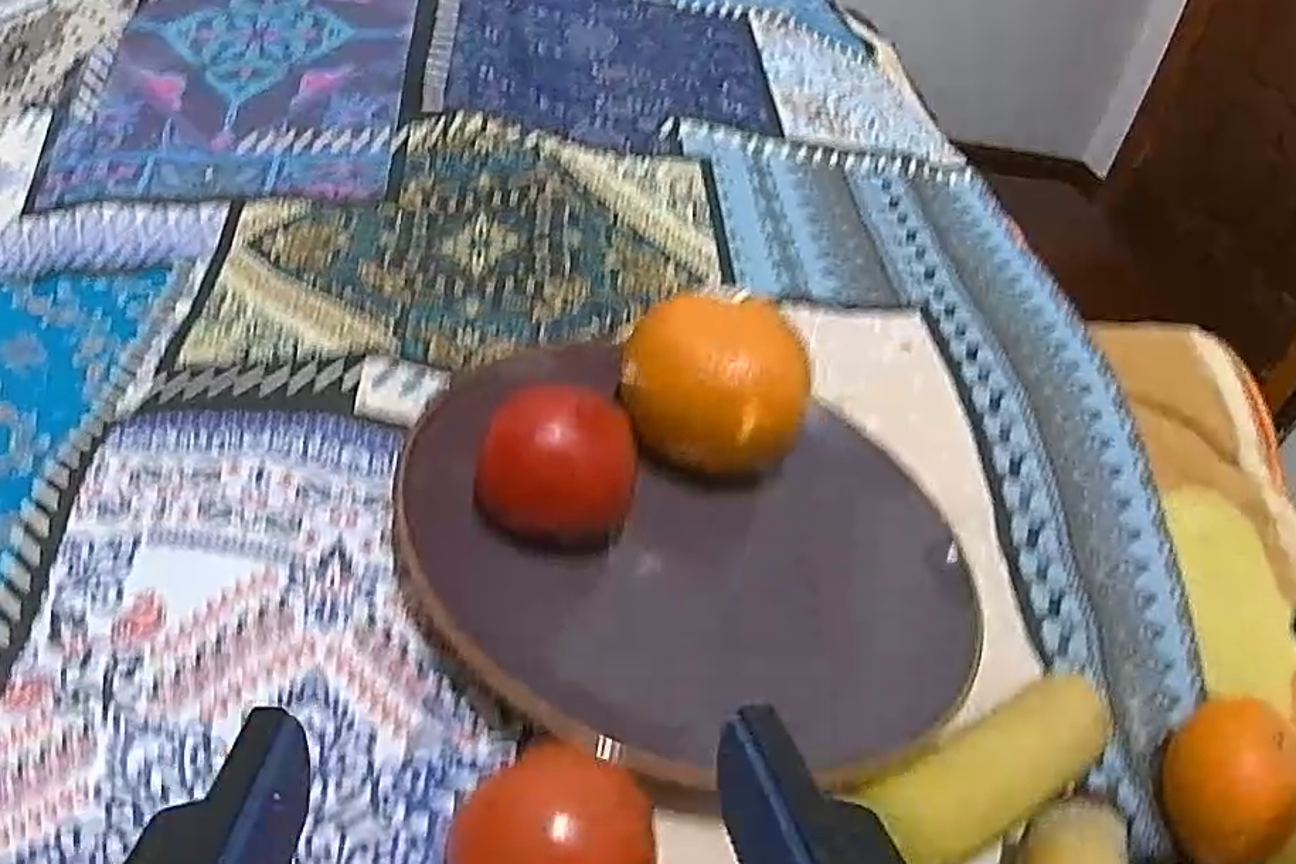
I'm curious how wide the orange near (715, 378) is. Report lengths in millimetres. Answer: I'd estimate 66 mm.
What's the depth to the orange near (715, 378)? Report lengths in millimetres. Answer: 278 mm.
